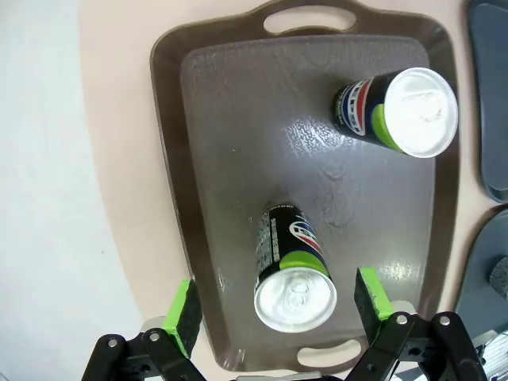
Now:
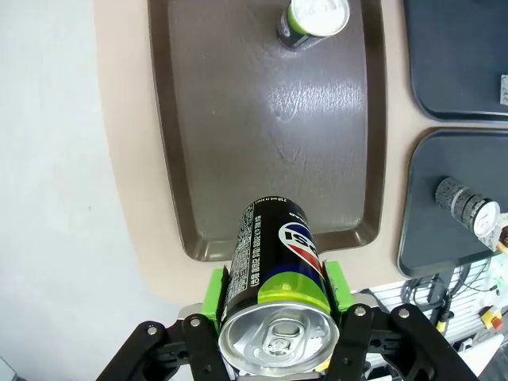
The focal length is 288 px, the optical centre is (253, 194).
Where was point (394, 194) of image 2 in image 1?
[450, 284]
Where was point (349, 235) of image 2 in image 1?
hidden
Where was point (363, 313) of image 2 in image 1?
on the gripper
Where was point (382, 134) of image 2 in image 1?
[448, 231]
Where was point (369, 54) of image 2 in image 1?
hidden
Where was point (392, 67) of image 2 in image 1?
[462, 146]
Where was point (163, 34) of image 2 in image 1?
[177, 115]
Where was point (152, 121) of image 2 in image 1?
[171, 228]
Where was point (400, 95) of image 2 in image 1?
[468, 178]
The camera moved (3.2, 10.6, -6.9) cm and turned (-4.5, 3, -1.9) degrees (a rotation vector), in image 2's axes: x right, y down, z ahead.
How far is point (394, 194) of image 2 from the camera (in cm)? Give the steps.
Match in image 1: (450, 284)
Lens distortion: too large to triangulate
Estimated depth ≈ 40.5 cm
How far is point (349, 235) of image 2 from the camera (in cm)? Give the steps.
Match in image 1: hidden, so can't triangulate
Estimated depth ≈ 41.9 cm
